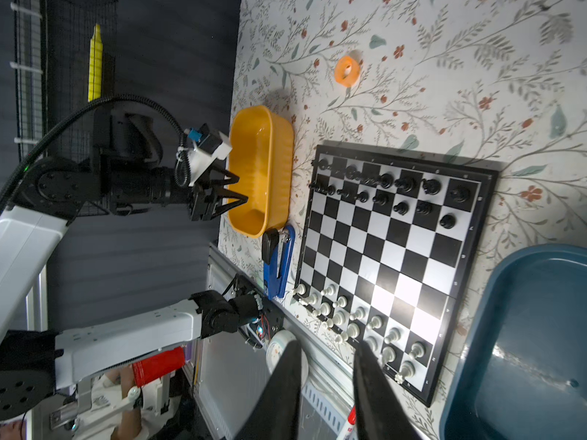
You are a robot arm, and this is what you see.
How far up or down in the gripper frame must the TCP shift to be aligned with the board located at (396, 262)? 12.3 centimeters down
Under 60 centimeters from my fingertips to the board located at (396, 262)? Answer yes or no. yes
